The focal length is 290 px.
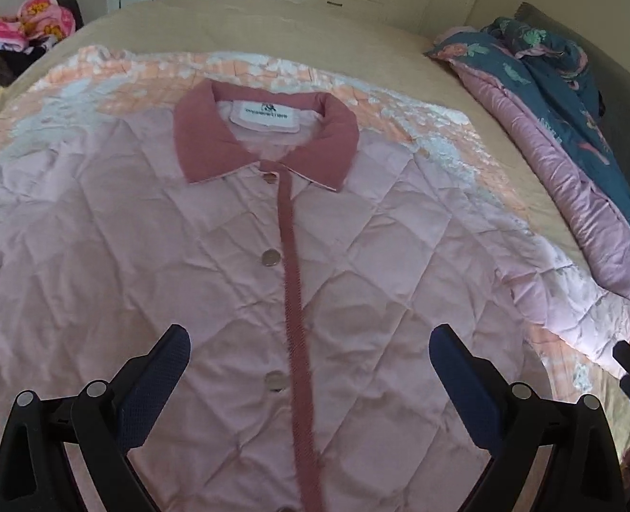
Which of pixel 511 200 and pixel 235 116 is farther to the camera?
pixel 511 200

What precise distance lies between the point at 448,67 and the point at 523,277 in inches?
42.49

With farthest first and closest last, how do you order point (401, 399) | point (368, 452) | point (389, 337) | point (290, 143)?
point (290, 143) → point (389, 337) → point (401, 399) → point (368, 452)

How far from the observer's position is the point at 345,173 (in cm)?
30.6

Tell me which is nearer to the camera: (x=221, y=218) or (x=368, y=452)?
(x=368, y=452)

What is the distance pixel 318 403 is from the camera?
0.598 feet

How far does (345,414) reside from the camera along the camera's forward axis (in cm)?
18.1

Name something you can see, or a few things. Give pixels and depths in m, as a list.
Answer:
- white neck label (266, 117): 0.341 m
- pink quilted jacket (212, 278): 0.215 m
- bed (260, 21): 0.697 m

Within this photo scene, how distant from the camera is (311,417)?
175 millimetres

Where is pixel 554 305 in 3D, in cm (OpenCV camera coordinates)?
(28.3, 6.1, 25.7)

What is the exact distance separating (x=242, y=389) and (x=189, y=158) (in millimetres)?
224

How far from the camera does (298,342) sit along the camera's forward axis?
205 millimetres

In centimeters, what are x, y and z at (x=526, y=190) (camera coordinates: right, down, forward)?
(45.0, -13.4, 49.5)

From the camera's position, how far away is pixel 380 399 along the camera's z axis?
0.629ft

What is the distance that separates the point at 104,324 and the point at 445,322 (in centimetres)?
27.6

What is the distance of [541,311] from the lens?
25.9 centimetres

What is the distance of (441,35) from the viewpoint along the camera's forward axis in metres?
1.093

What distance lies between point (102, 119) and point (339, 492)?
505mm
